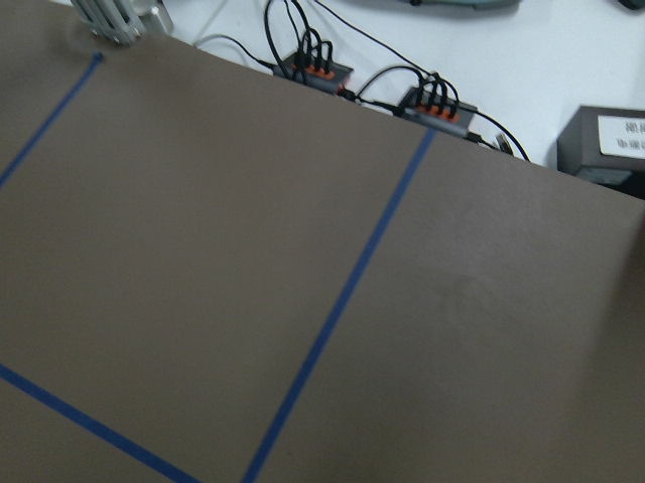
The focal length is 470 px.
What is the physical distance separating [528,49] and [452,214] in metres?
0.268

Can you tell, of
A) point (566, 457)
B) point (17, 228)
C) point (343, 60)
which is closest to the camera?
point (566, 457)

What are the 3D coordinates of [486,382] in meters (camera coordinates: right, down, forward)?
(0.133, 0.117, 0.378)

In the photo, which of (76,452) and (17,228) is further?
(17,228)

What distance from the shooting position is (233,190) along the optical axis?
1.375 feet

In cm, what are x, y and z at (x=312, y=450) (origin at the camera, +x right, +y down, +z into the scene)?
(-0.8, 16.7, 36.9)

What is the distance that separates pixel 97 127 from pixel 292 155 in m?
0.187

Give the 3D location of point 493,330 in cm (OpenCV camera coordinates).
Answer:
(14.2, 7.6, 38.7)

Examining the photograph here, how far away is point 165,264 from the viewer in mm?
405

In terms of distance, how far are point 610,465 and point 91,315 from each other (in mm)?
439

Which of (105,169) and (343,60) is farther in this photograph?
(343,60)

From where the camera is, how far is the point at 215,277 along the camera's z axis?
40.2 cm

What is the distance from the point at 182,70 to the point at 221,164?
0.106 m

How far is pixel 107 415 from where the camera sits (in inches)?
14.91

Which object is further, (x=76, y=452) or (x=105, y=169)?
(x=105, y=169)

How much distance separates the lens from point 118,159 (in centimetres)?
42.8

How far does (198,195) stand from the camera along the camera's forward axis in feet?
1.374

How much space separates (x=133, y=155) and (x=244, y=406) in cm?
24.6

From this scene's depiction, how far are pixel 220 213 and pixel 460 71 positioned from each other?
1.070 ft

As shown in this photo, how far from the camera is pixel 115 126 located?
43.6 centimetres

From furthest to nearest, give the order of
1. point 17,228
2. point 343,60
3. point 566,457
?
point 343,60, point 17,228, point 566,457

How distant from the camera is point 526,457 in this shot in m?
0.365

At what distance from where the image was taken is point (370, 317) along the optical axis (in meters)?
0.392
